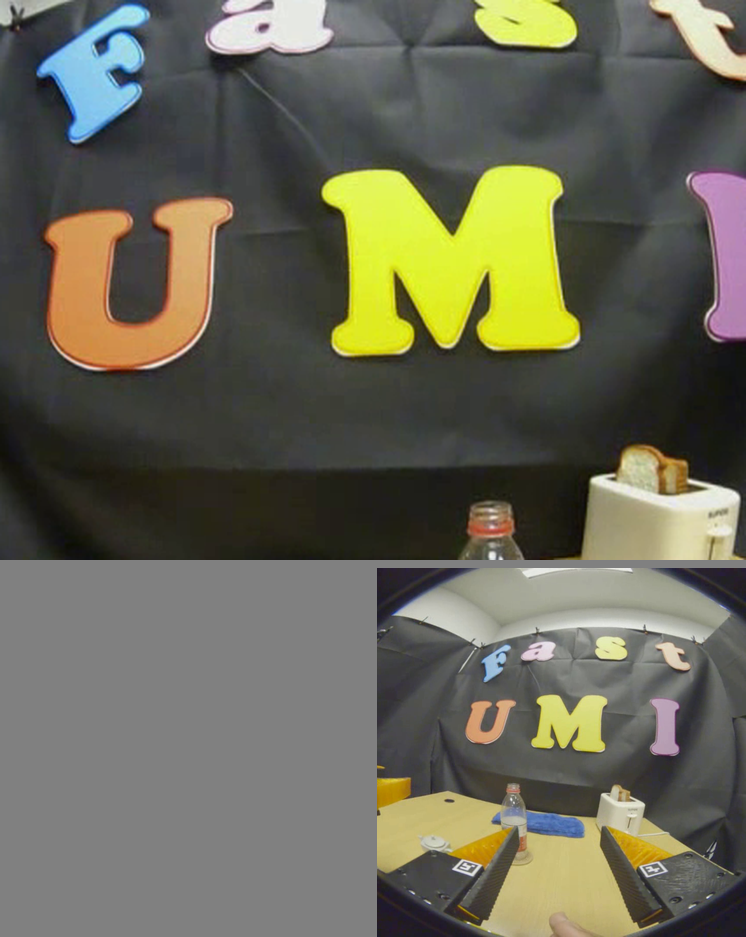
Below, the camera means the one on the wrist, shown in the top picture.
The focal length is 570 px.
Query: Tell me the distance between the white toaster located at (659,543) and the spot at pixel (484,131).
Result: Roughly 67.6 cm.
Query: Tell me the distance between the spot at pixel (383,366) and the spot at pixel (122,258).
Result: Roughly 43.7 cm.
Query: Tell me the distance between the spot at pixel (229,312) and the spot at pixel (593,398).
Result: Roughly 51.8 cm.
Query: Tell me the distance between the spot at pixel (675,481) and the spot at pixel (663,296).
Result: Roughly 31.5 cm.
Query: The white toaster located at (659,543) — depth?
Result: Roughly 47.1 cm.
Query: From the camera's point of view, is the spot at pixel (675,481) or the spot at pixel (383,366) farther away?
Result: The spot at pixel (383,366).
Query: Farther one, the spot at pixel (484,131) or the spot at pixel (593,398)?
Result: The spot at pixel (484,131).
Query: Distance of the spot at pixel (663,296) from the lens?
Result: Roughly 74.6 cm.
